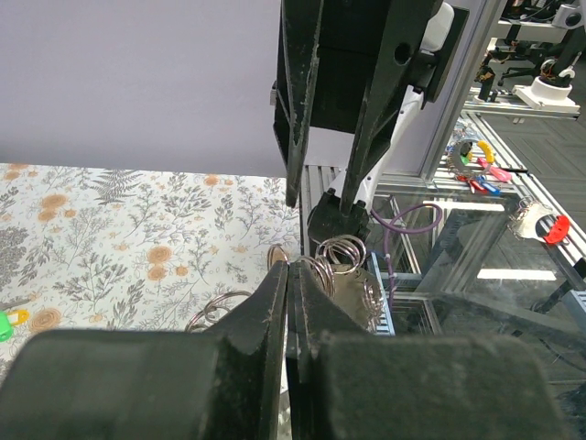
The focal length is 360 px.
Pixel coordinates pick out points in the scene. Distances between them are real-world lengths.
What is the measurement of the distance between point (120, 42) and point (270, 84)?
28.6 cm

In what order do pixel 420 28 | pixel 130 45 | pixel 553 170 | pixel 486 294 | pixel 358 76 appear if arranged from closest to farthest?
pixel 420 28 → pixel 358 76 → pixel 486 294 → pixel 130 45 → pixel 553 170

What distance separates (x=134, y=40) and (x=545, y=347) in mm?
864

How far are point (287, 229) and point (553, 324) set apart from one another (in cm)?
46.8

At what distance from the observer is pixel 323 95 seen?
0.694 ft

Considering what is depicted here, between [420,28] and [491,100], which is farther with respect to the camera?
[491,100]

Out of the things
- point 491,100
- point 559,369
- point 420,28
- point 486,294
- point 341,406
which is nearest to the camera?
point 341,406

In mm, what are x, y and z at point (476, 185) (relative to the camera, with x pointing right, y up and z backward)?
(424, 92, -827)

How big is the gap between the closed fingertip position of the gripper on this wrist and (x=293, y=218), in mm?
550

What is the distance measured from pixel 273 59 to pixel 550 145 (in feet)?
10.411

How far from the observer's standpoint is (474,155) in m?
0.918

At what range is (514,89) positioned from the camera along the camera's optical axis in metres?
1.244

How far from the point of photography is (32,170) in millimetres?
744

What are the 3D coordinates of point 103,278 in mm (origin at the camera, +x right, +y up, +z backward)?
(-302, -84, -557)

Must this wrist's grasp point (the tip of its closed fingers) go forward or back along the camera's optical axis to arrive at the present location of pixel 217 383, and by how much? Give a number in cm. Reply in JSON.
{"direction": "back", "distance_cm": 11.7}

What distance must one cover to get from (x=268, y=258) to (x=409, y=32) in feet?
1.603

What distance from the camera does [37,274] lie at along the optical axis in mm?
552

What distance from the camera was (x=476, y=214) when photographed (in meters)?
0.761

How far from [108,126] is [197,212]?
291mm

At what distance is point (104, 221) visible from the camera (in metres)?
0.651

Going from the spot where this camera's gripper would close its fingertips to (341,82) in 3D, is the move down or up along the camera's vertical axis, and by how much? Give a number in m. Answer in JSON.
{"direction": "up", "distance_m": 0.100}

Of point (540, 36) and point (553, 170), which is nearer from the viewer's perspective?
point (540, 36)

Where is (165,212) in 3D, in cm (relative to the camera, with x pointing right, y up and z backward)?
(-24.9, 2.4, -68.2)

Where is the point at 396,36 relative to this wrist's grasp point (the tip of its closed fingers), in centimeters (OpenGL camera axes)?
(5.0, 10.5, -1.2)

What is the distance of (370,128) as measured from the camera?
0.553 feet

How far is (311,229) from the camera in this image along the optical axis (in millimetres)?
510

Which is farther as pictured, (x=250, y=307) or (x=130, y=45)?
(x=130, y=45)
